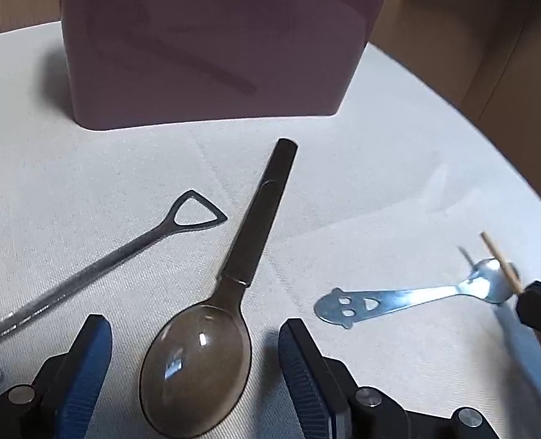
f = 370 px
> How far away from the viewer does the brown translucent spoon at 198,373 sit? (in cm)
Around 10.5cm
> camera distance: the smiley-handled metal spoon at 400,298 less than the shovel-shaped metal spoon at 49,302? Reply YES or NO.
NO
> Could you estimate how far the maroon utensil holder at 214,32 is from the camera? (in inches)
Around 6.5in
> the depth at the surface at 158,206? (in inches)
Around 6.2in
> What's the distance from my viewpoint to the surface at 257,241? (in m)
Around 0.156m
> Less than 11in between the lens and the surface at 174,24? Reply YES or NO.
YES
